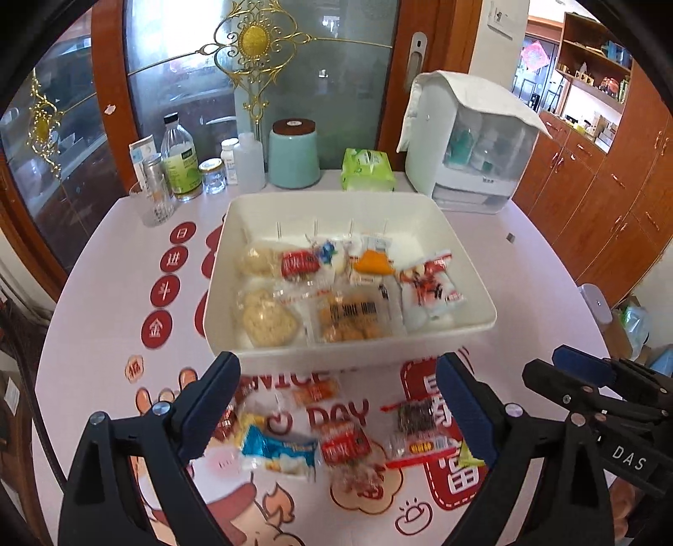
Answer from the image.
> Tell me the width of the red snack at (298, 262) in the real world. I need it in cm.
3.3 centimetres.
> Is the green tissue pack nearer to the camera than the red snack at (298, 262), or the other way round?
The red snack.
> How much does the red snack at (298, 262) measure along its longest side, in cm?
4.8 centimetres.
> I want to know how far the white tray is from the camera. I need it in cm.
42.2 centimetres.
